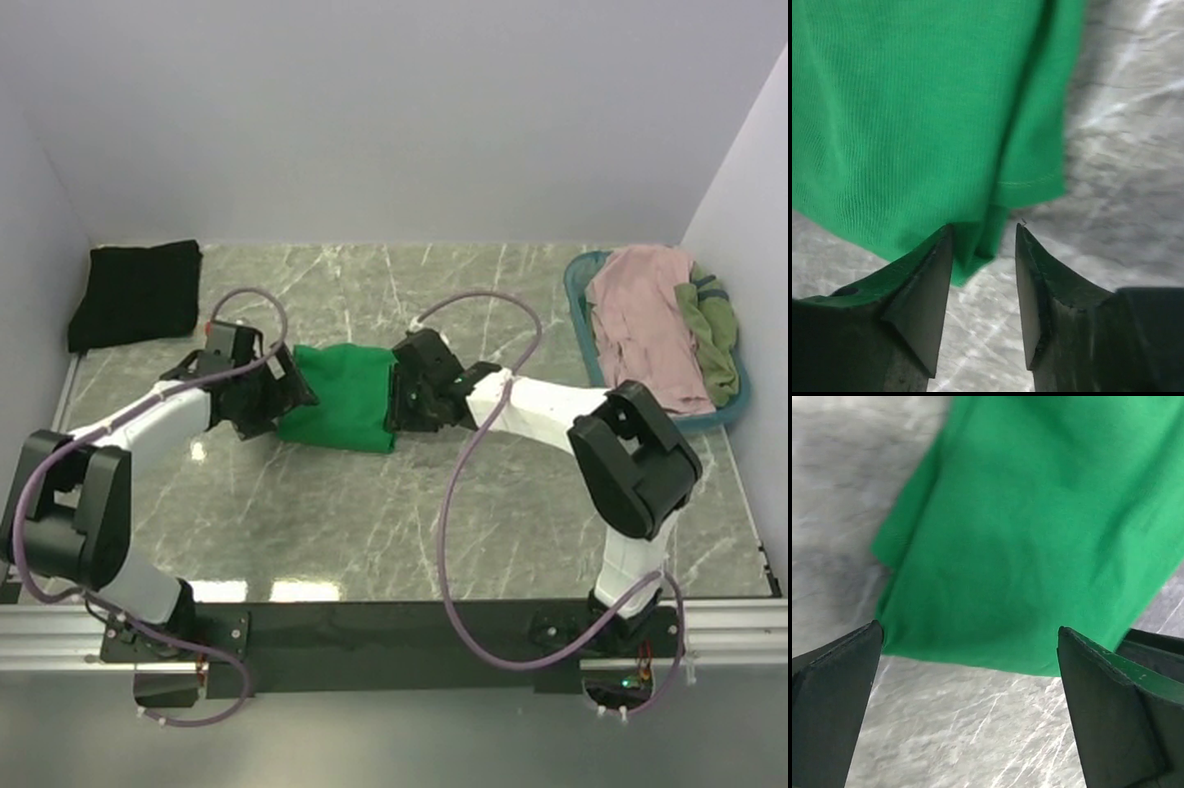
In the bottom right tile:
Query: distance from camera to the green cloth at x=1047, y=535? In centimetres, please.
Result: 17.6cm
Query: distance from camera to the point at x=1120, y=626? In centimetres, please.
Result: 22.7cm
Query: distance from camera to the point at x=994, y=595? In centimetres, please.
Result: 17.5cm
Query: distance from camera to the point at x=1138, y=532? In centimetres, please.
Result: 19.4cm
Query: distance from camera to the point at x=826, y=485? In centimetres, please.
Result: 13.9cm
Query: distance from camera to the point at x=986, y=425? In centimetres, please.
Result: 15.2cm
